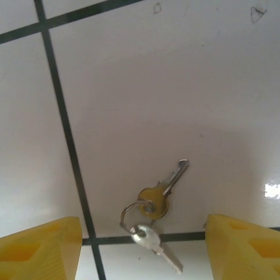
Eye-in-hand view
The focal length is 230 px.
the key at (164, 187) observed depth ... 10 cm
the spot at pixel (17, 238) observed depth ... 7 cm
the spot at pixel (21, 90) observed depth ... 10 cm
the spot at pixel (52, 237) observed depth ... 7 cm
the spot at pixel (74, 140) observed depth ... 10 cm
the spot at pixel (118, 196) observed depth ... 10 cm
